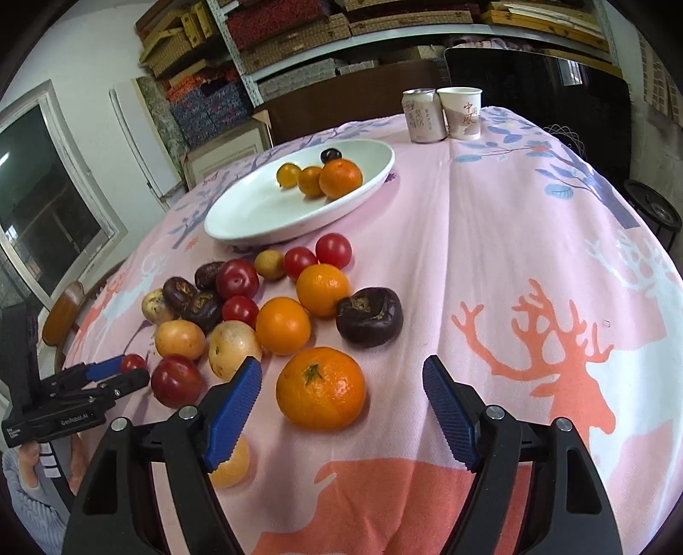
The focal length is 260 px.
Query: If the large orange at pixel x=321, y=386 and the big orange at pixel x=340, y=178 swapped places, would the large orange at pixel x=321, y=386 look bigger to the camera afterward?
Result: No
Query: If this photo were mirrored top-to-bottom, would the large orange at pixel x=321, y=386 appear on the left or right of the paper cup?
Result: Left
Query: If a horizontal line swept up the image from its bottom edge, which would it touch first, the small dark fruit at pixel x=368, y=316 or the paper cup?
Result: The small dark fruit
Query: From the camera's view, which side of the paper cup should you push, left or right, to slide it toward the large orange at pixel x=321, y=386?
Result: Right
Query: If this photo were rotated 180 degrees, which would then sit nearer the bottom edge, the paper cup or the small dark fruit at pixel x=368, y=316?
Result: The paper cup
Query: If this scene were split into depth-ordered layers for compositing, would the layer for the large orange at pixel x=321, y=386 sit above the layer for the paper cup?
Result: Yes
